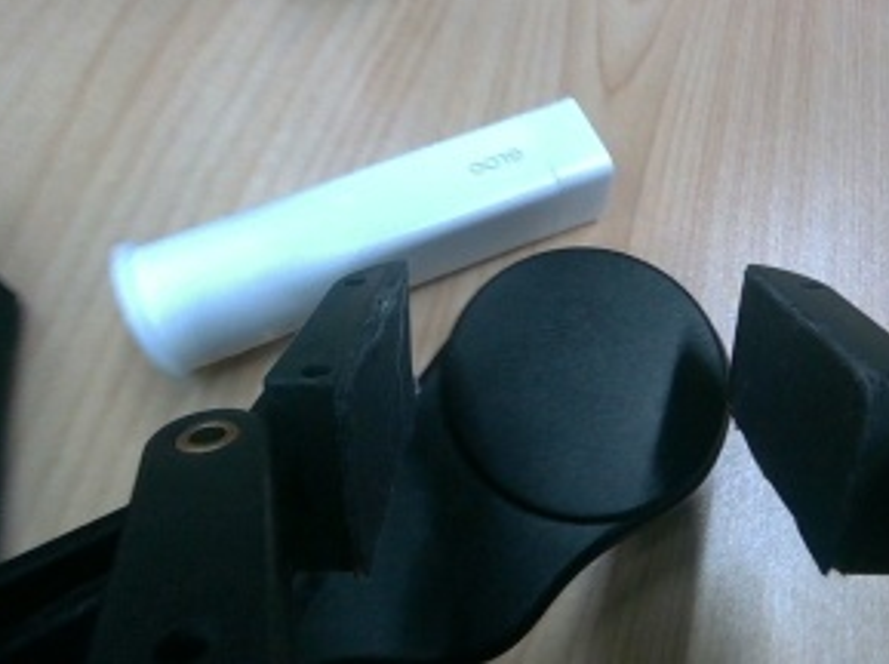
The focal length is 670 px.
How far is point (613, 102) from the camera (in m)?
0.156
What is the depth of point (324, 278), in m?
0.120
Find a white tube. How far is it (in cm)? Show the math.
Location: (355, 229)
Opposite edges: (124, 318), (610, 160)
Span in pixels = sqrt((610 - 124)^2 + (318 - 160)^2) = 511 px
Real span ≈ 8.9 cm
Distance = focal length * real span / span in pixels = 670 * 8.9 / 511 = 11.7 cm
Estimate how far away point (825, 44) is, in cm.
16.3
